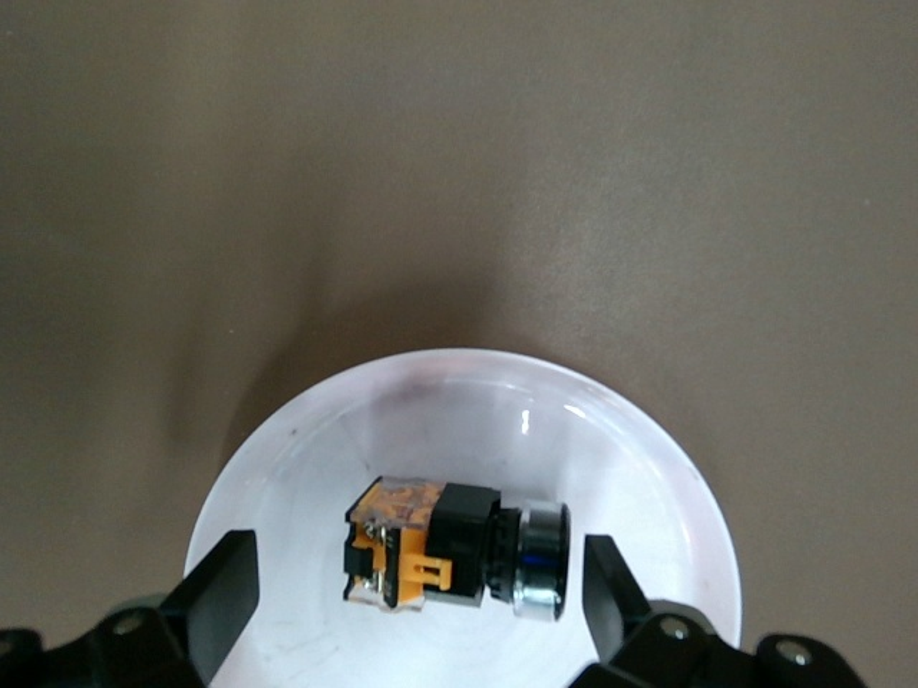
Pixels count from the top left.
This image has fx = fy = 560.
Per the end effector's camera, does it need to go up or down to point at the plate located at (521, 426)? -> up
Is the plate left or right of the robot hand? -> right
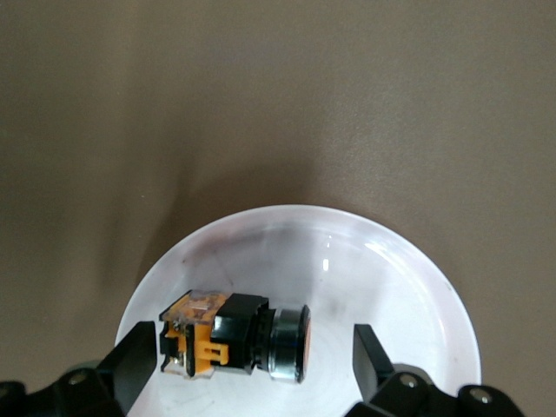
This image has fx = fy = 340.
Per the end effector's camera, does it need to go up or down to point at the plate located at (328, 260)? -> up
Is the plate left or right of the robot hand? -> right
